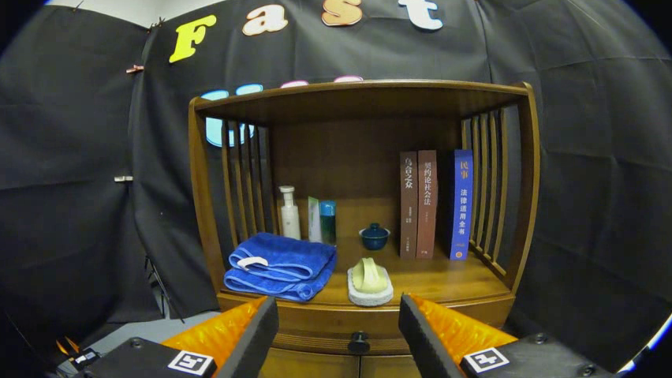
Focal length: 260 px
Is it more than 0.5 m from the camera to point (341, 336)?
No.

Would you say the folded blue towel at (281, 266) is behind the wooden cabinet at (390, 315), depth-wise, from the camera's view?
Yes.

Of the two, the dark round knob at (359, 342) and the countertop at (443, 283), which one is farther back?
The countertop.

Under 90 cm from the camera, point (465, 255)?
Yes.

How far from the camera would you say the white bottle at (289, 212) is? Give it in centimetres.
~60.2 cm.

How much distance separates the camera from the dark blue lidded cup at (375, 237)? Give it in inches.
~23.2 in.

